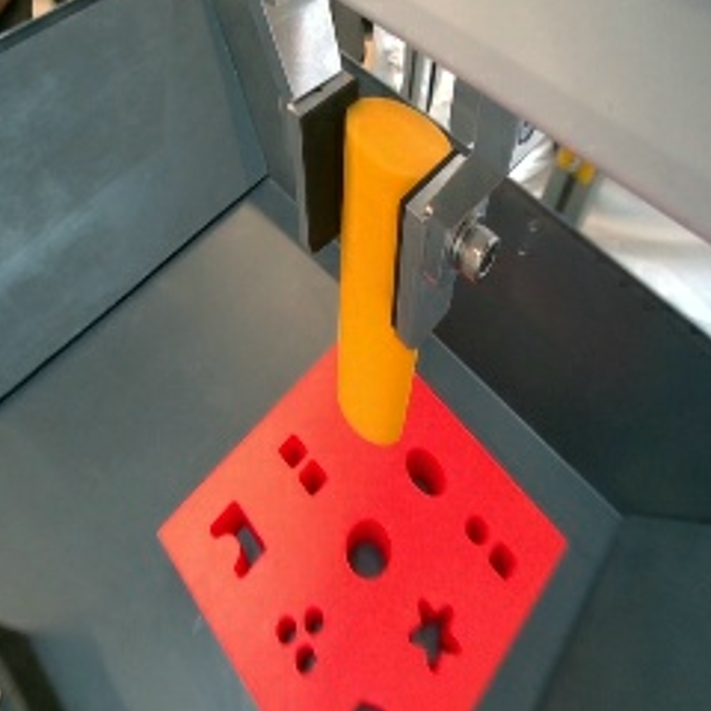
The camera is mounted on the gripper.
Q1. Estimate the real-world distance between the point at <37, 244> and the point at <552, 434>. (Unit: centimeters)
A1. about 53.0 cm

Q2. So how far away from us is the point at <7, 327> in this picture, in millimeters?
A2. about 445 mm

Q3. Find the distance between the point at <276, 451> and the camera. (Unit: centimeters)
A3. about 38.8 cm

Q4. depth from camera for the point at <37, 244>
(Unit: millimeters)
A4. about 457 mm

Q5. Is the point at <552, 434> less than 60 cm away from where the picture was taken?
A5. yes

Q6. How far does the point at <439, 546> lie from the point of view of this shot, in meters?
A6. about 0.362 m

